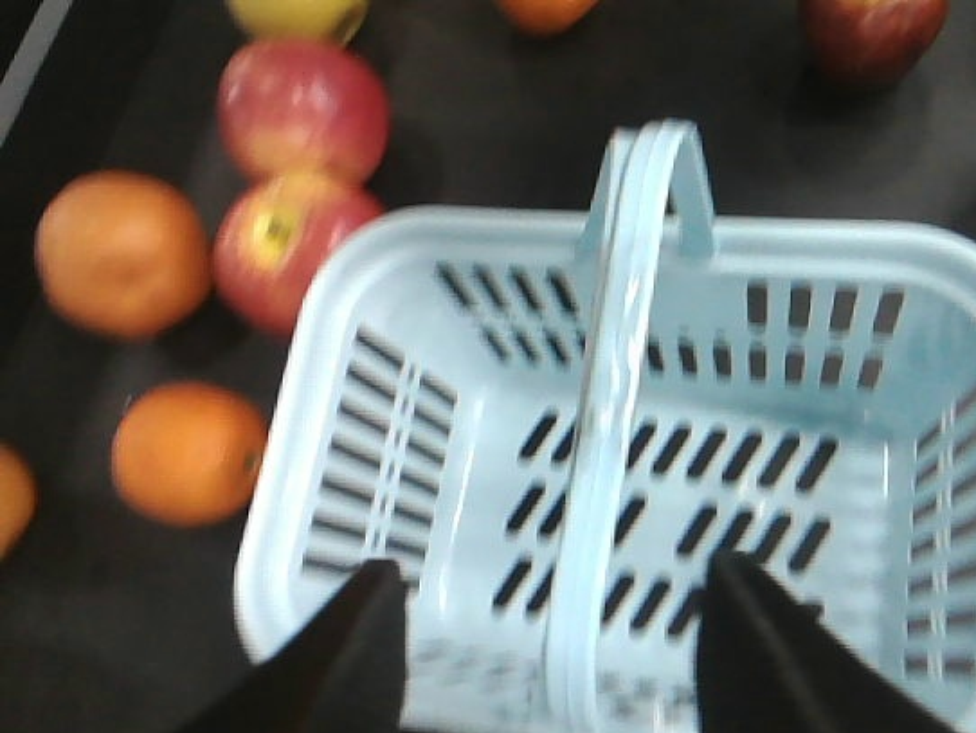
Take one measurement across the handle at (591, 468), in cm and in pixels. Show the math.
Physical span: about 15.0 cm
Opposite edges: (543, 667), (678, 121)
Span in the image = sqrt((678 - 543)^2 + (667 - 121)^2) = 562 px
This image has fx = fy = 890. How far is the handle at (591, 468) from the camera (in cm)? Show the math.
Distance = focal length * physical span / span in the image = 890 * 15.0 / 562 = 23.8 cm
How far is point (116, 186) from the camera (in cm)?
51.9
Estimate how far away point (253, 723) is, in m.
0.079
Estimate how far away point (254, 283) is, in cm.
46.0
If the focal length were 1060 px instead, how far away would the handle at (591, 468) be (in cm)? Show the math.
Distance = focal length * physical span / span in the image = 1060 * 15.0 / 562 = 28.3 cm
